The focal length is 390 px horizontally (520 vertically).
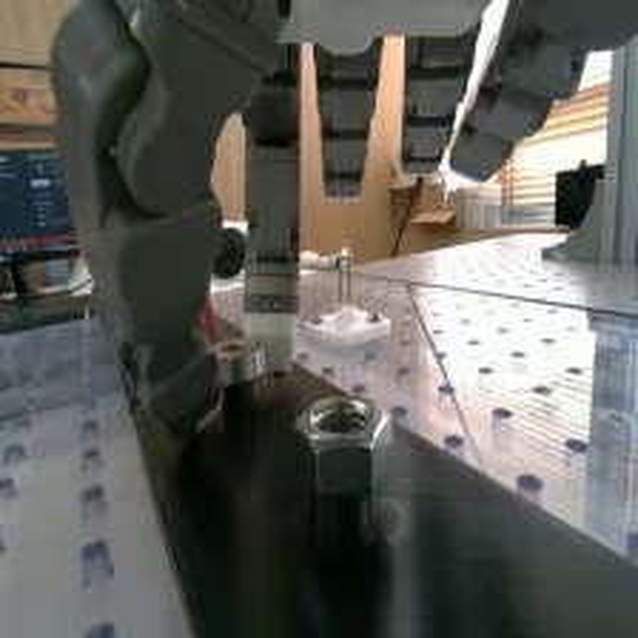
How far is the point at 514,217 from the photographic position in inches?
108.72

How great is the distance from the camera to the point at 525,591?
0.07 metres

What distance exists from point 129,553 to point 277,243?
85 mm

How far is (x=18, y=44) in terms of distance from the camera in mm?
2095

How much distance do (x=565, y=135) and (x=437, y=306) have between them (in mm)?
2715

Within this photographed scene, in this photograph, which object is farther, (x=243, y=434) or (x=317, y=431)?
(x=243, y=434)

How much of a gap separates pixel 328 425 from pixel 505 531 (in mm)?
40

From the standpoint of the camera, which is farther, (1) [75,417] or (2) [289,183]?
(1) [75,417]

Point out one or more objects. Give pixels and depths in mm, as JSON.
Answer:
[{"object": "black plate", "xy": [243, 528], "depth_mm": 88}]

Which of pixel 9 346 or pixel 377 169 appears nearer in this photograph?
pixel 9 346

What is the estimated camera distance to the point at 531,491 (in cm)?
9.9

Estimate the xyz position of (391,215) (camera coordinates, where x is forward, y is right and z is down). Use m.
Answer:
(3.504, 0.614, -0.694)

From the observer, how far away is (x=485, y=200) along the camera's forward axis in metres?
2.80

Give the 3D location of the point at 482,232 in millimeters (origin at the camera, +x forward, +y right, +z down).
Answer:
(2807, 1151, -465)

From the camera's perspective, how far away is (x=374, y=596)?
69 millimetres

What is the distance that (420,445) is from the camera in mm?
110

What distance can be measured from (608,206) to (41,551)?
466 mm

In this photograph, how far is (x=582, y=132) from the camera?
2333 mm
